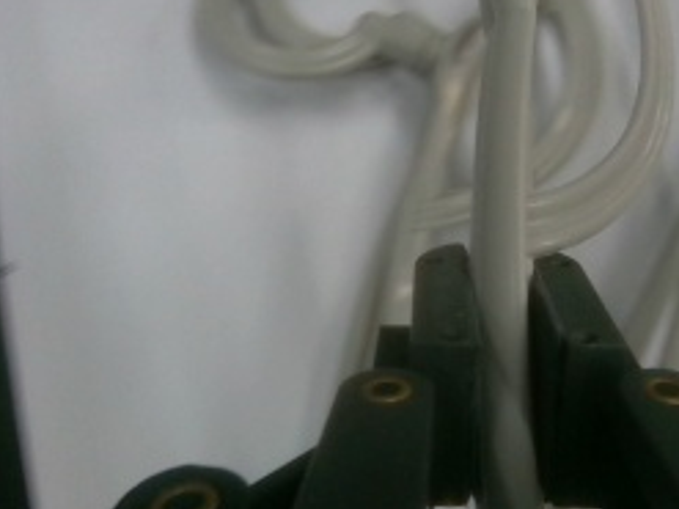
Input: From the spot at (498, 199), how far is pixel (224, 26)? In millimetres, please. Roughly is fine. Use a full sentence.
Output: The actual distance between the spot at (498, 199) and pixel (224, 26) is close to 153mm.
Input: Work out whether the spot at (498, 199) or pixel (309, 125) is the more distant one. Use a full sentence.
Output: Between the spot at (498, 199) and pixel (309, 125), the object deeper in the scene is pixel (309, 125).
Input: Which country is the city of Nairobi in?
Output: Nairobi is in Kenya.
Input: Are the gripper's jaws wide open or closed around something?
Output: Closed around something
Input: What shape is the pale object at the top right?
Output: Curved and looping
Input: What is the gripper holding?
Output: It is holding a pale grey, cable-like object between its dark jaws.
